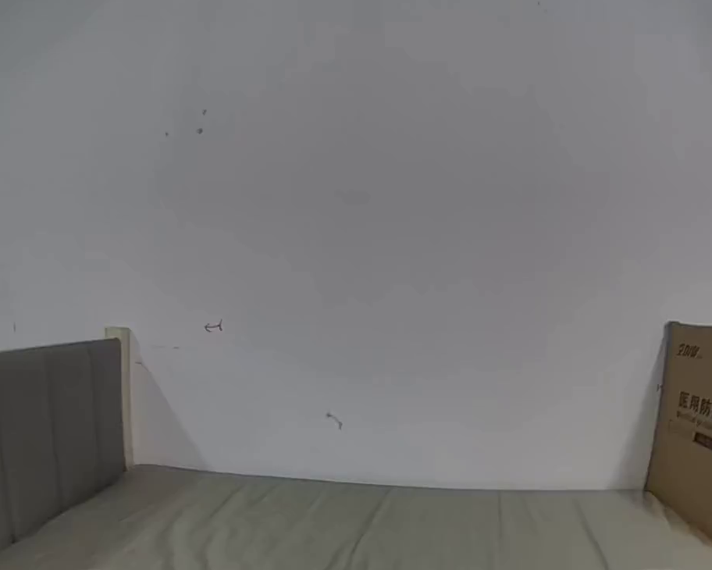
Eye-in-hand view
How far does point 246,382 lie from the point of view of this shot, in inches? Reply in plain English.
That's 43.4 inches.
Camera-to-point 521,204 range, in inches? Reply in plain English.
43.4 inches or so.
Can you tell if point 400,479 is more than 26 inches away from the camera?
yep
